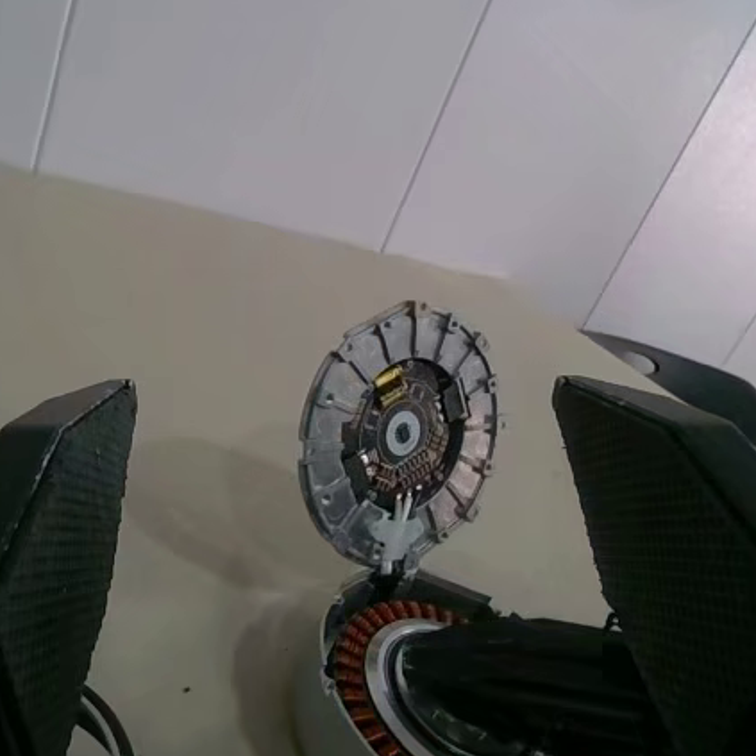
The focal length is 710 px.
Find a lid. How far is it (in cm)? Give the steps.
Location: (401, 411)
Edges: (399, 304), (399, 569)
Size in pixels = 569 − 304 = 265 px
True size ≈ 9.0 cm
Distance from the camera = focal length × true size / size in pixels = 710 × 9.0 / 265 = 24.1 cm
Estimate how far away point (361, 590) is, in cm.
23.0
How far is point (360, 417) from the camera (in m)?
0.227
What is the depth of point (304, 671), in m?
0.209
